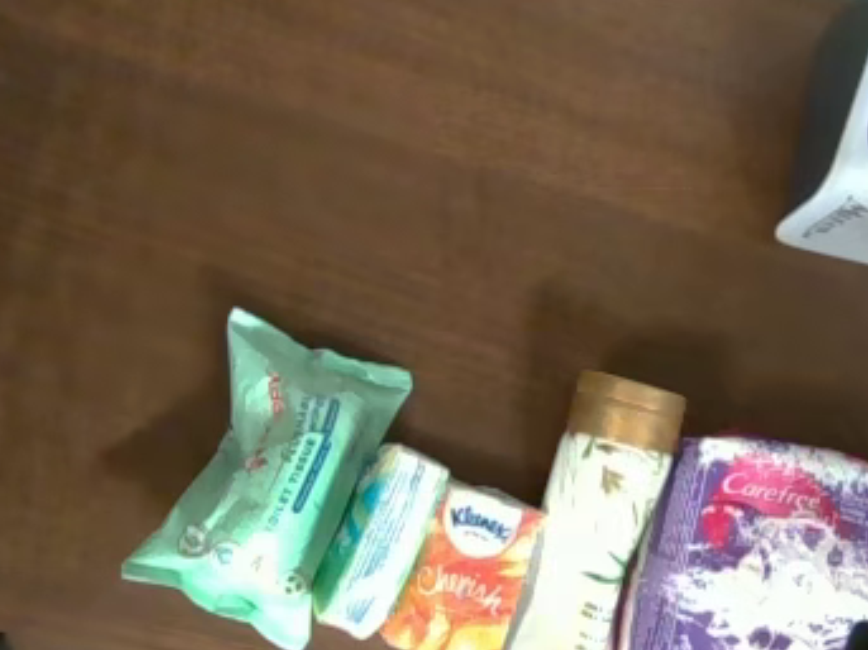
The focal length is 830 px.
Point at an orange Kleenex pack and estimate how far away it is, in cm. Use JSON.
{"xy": [449, 623], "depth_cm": 34.6}
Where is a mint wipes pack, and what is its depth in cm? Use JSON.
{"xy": [236, 547], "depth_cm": 31.9}
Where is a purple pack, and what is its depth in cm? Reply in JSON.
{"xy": [803, 537], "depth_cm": 33.5}
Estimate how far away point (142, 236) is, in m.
0.366
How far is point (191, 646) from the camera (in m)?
0.358
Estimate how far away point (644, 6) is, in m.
0.407
